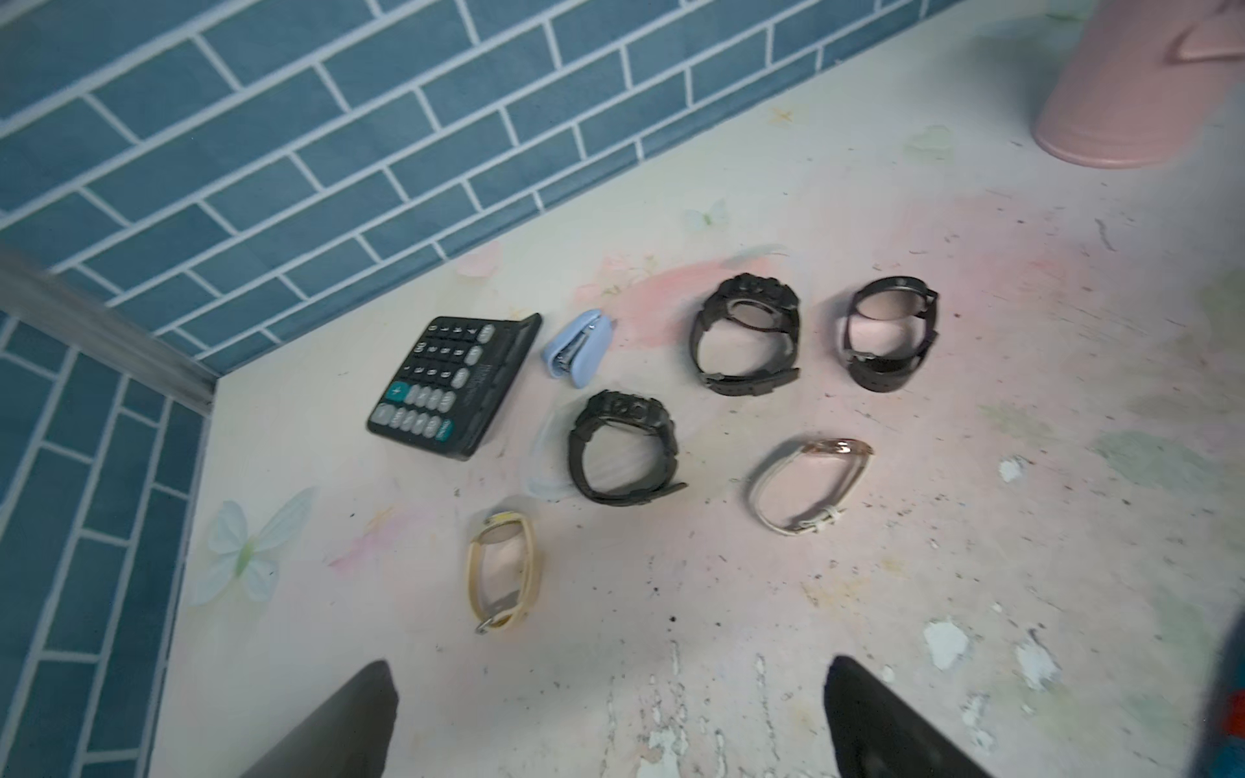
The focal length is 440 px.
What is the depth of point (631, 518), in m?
0.278
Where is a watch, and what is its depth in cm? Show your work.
Position in the image: (611, 406)
Edge pixels: (568, 458), (674, 437)
Apparent size = sqrt((674 - 568)**2 + (458 - 437)**2) = 108 px
Real size ~ 7.2 cm
Distance from the camera = focal length * real size / apparent size = 440 * 7.2 / 108 = 29.3 cm
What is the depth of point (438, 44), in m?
0.347
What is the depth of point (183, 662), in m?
0.311
